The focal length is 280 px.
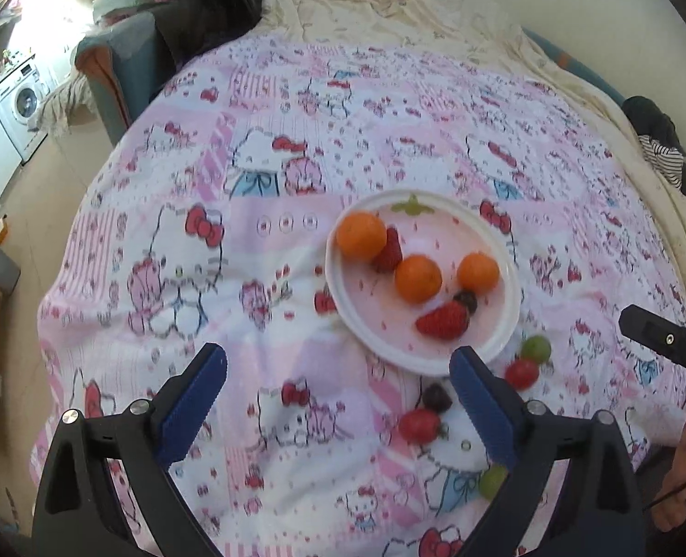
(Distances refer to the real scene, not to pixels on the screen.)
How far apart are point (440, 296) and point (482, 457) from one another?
0.160 meters

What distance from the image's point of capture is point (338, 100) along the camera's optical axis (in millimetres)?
394

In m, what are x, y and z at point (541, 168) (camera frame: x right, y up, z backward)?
(0.345, 0.185, -0.375)

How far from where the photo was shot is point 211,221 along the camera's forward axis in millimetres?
245

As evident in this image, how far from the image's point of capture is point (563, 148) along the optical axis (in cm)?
43.5

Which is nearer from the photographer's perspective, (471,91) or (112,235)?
(112,235)

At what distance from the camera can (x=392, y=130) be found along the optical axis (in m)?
0.374

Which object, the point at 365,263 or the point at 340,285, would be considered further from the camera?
the point at 365,263

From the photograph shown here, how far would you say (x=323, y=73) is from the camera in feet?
1.455

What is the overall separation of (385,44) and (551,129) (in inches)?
20.92

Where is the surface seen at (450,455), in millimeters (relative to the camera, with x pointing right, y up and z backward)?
(86, -142, -184)

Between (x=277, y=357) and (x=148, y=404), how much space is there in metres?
0.146

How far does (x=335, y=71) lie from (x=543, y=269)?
50.2 cm

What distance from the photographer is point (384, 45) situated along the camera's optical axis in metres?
0.617

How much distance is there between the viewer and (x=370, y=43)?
62.7 centimetres

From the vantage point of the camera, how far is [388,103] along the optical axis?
409 millimetres

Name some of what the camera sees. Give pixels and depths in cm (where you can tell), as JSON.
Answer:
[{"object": "dark grape", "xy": [436, 396], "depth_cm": 20.6}, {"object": "cream blanket", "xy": [381, 14]}, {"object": "bed cover", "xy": [289, 156], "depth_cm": 30.3}, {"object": "white plate", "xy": [501, 341], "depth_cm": 22.6}]

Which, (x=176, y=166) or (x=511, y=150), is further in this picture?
(x=511, y=150)
